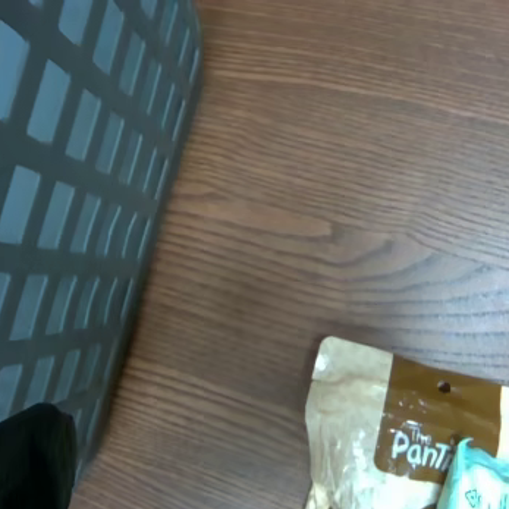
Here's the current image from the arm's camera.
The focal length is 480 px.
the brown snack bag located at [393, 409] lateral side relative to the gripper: right
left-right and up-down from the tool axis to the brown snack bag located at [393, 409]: right by 5.4 centimeters, then down by 12.0 centimeters
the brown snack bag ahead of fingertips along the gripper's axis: 13.6 centimeters
